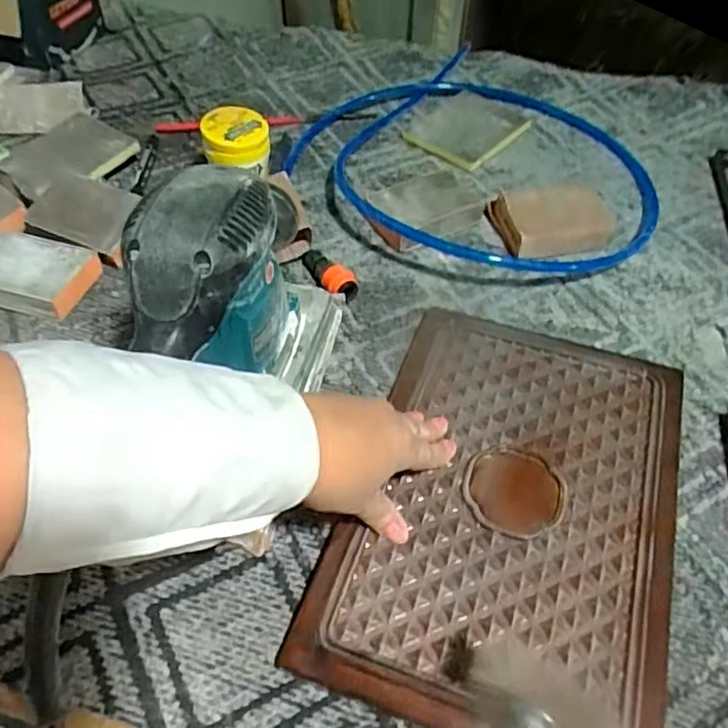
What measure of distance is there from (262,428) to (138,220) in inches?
5.80

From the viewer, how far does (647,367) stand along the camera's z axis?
1.675ft

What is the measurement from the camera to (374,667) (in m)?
0.36

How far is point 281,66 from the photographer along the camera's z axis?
872mm

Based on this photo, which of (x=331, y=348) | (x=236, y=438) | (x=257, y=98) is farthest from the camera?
(x=257, y=98)

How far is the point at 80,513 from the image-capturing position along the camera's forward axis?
0.733 feet

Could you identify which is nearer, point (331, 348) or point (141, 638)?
point (141, 638)

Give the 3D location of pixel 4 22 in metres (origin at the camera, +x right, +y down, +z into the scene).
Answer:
(-0.457, -0.433, 0.807)

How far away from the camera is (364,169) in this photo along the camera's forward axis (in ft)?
2.31

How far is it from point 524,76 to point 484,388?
523 millimetres

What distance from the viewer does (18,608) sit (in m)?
0.40

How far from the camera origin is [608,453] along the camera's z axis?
0.46 meters

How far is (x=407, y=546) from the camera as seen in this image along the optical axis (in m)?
0.41

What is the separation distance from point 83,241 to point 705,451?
1.846ft

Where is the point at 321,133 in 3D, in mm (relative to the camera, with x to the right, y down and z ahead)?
(-50, -271, 746)

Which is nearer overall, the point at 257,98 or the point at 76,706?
the point at 76,706

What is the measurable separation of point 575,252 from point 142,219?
0.42 meters

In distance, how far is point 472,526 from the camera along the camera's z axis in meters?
0.42

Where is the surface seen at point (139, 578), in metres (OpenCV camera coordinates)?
(-0.144, 0.138, 0.408)

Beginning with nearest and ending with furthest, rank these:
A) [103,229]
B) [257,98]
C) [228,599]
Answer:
[228,599], [103,229], [257,98]

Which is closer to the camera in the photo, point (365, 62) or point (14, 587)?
point (14, 587)

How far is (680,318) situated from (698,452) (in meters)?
0.14

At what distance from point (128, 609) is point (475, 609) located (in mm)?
212
